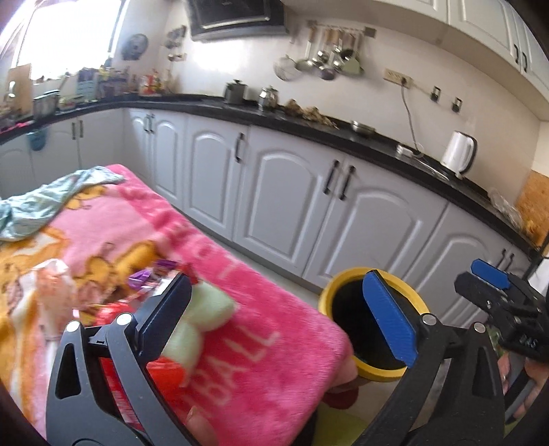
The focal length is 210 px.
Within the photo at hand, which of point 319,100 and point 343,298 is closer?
point 343,298

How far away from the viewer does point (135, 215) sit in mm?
362

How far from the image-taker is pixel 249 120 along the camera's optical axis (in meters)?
0.75

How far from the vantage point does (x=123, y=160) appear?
1.36 m

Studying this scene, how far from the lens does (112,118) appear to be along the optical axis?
110.4cm

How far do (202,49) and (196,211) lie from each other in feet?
4.61

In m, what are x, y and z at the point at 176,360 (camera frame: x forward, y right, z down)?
(0.151, -0.093, 0.136)

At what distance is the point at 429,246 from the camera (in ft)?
1.98

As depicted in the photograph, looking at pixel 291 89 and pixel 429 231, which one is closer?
pixel 429 231

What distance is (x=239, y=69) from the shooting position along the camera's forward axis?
123.0 centimetres

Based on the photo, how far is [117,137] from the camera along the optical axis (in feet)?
4.00

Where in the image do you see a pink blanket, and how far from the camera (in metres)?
[213, 274], 0.297 metres

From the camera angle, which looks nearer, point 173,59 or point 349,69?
point 349,69

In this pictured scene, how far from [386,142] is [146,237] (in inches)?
45.44

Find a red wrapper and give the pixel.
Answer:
(113, 314)

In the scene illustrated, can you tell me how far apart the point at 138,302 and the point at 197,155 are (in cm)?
92.0

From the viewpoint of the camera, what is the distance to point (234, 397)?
0.15 metres

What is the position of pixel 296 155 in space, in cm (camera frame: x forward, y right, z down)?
(73.3, 7.9, -22.3)

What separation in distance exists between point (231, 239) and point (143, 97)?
4.161 ft
